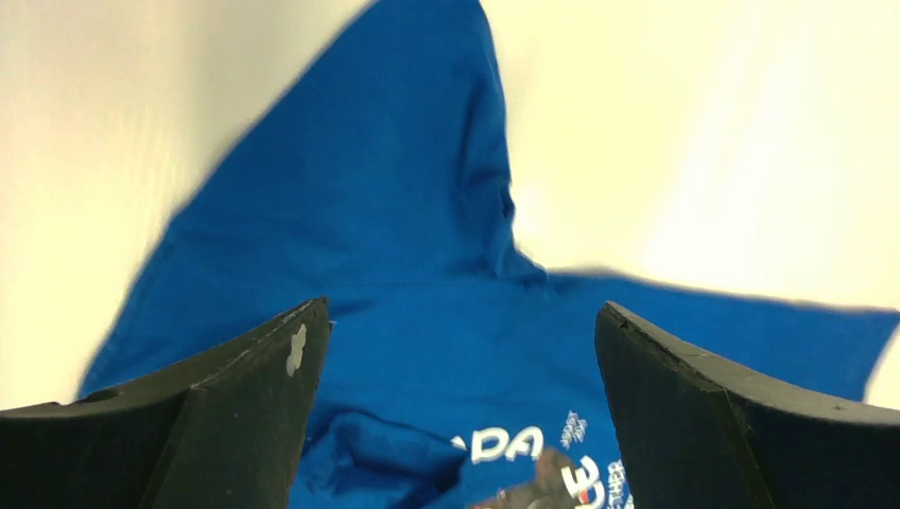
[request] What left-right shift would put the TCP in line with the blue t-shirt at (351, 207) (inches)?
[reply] Left by 2.3 in.
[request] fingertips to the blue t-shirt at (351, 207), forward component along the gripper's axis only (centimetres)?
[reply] About 10.3 cm.
